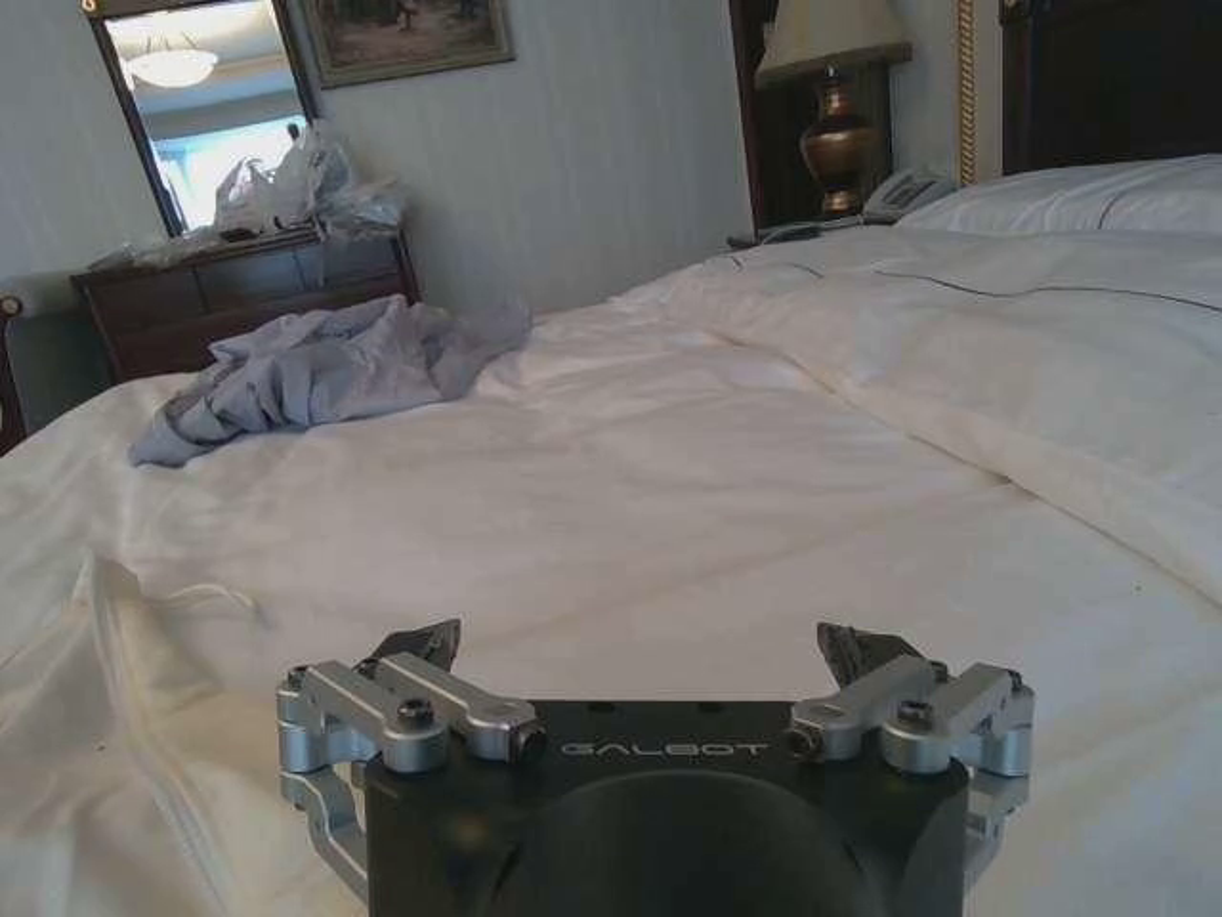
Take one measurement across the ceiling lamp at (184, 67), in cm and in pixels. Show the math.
Real size ~ 29.7 cm
Edge pixels: (130, 67), (214, 67)
Size in pixels = 214 - 130 = 84 px
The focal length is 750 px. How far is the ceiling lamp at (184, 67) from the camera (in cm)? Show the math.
Distance = focal length * real size / size in pixels = 750 * 29.7 / 84 = 265.2 cm
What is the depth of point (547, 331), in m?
1.31
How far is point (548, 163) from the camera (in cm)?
322.2
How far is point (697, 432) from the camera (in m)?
0.61
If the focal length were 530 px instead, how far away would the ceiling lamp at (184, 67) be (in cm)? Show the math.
Distance = focal length * real size / size in pixels = 530 * 29.7 / 84 = 187.4 cm
